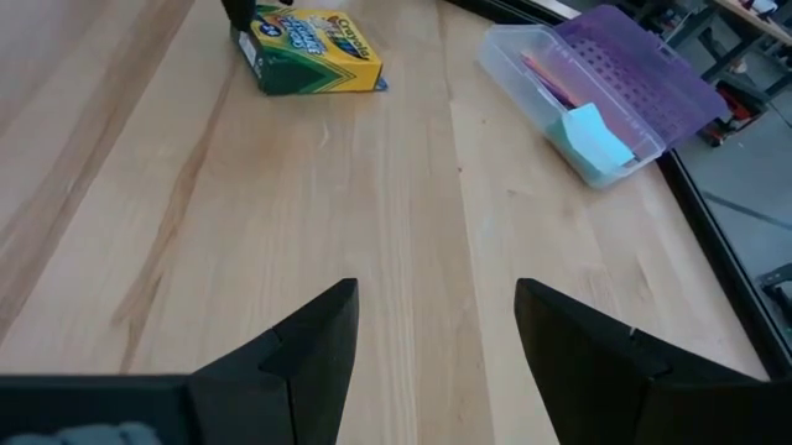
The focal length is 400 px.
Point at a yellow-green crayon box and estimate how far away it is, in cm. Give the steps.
Location: (306, 48)
Opposite edges: (242, 51), (369, 45)
Apparent span = √((369 - 242)² + (51 - 45)²) = 127 px
True span ≈ 10.0 cm
Depth = focal length · true span / apparent span = 400 · 10.0 / 127 = 31.5 cm
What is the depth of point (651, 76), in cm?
53.6
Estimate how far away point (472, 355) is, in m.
0.25
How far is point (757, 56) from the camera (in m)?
3.16
